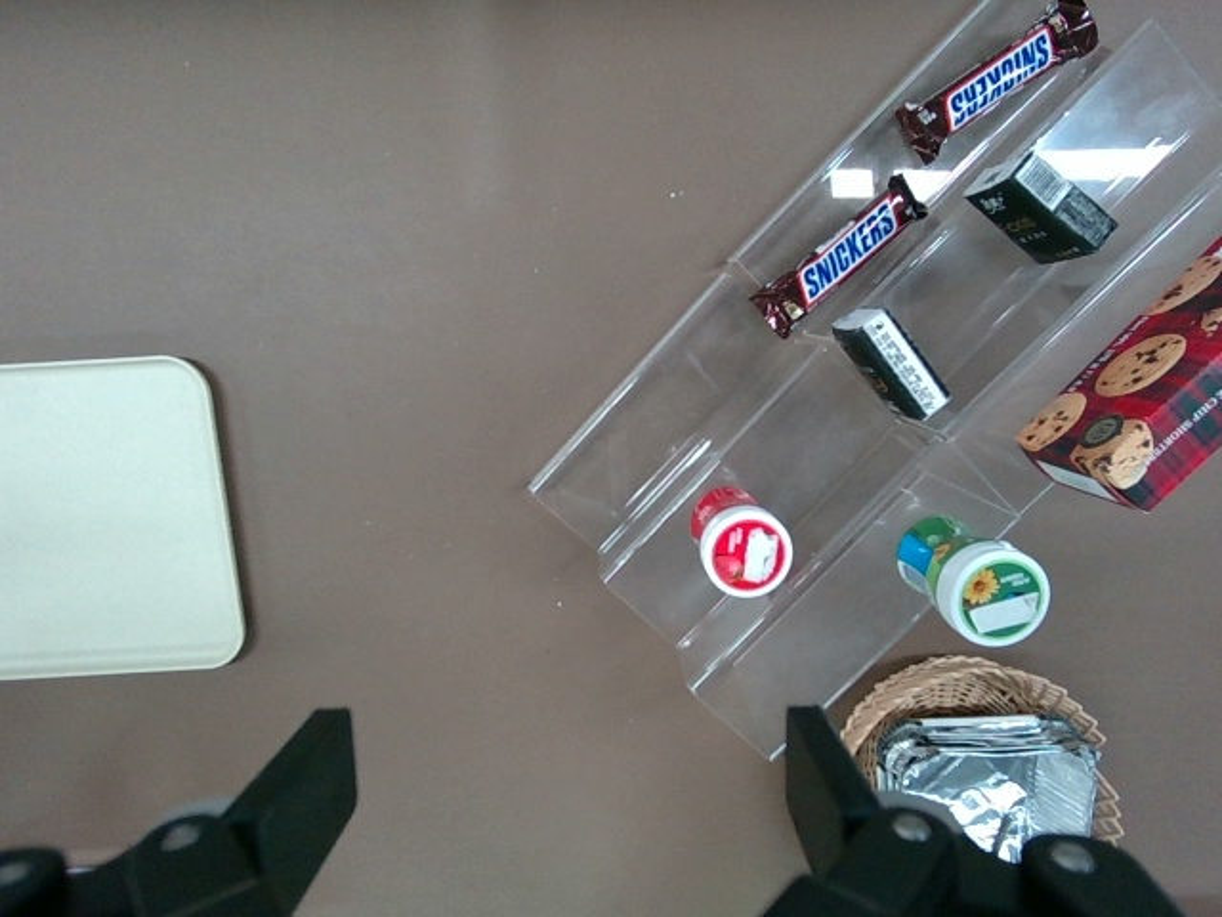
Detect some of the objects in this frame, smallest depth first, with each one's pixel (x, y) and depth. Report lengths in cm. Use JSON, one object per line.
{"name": "white green jar", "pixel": [990, 591], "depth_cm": 38.4}
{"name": "white red jar", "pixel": [745, 551], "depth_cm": 40.0}
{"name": "chocolate bar", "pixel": [884, 354], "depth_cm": 43.8}
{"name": "small black box", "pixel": [1045, 213], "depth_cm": 43.9}
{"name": "chocolate bar", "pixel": [793, 295], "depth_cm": 49.0}
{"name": "clear plastic tiered shelf", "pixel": [718, 400], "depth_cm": 59.5}
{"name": "brown wicker basket", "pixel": [934, 686], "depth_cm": 61.0}

